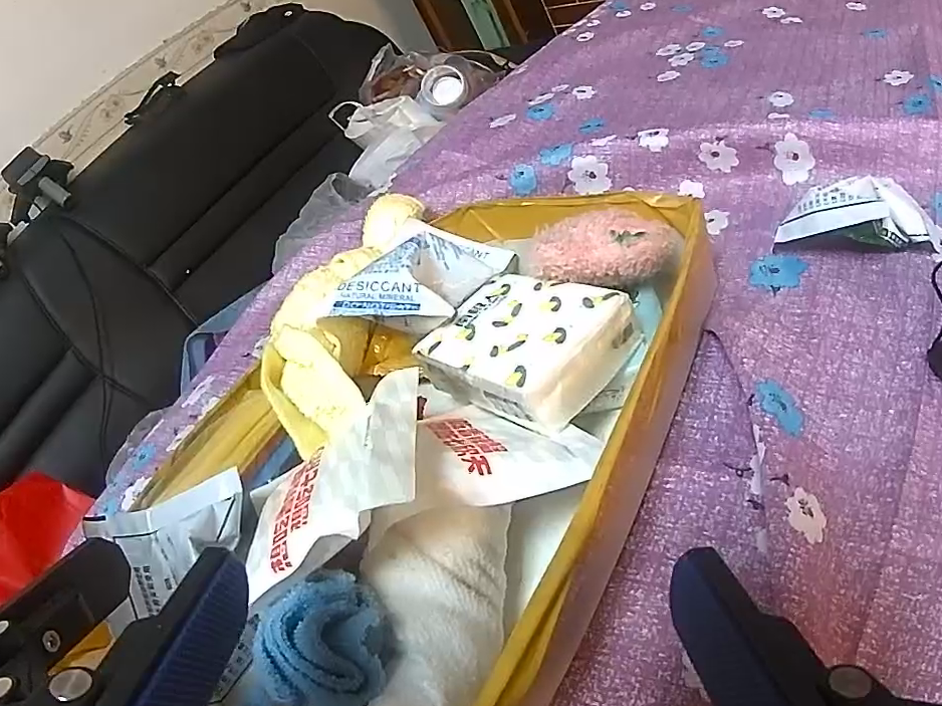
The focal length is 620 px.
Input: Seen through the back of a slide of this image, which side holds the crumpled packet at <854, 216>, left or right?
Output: Left
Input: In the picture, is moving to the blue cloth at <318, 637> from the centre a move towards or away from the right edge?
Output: Away from
